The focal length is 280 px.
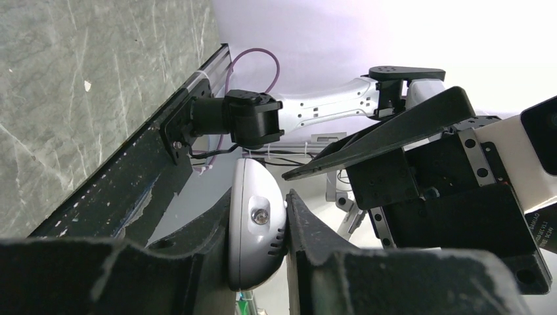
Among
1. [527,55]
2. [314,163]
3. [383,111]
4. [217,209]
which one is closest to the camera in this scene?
[217,209]

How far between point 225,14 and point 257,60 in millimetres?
123

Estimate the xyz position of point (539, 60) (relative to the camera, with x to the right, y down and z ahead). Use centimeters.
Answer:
(58.5, -22.2, 62.8)

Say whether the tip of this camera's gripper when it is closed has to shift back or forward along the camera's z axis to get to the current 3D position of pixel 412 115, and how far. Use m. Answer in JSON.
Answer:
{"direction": "forward", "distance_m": 0.030}

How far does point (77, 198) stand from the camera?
26.1cm

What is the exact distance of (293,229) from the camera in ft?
0.303

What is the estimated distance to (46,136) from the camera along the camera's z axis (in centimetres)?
23.0

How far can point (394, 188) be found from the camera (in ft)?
0.682

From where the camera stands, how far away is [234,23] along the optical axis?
2.148 ft

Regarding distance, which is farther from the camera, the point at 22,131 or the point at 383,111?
the point at 383,111

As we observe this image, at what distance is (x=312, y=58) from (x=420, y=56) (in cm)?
24.8

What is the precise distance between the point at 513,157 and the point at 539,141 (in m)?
0.015

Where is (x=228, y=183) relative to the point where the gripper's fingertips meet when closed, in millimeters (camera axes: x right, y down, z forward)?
(-115, 42, 553)

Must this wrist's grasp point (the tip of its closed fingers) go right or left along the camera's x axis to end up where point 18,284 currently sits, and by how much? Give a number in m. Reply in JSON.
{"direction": "left", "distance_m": 0.023}

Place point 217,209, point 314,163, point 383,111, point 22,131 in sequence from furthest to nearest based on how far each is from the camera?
1. point 383,111
2. point 22,131
3. point 314,163
4. point 217,209

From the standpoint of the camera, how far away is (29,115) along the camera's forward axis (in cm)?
21.6

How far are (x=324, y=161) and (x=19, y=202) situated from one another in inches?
8.88

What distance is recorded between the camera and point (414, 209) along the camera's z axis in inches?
8.09

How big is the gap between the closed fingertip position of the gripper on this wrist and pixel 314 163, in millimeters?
41

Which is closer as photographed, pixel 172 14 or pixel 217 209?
pixel 217 209

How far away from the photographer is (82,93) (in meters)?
0.265

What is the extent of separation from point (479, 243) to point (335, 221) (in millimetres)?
825

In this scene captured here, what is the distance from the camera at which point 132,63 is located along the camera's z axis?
0.338m

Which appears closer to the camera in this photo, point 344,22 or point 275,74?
point 344,22

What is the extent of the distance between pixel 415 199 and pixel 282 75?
22.58 inches

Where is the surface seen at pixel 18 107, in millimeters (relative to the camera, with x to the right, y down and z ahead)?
(-193, -38, 208)

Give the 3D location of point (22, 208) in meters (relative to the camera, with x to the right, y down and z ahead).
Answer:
(-0.192, 0.037, 0.211)
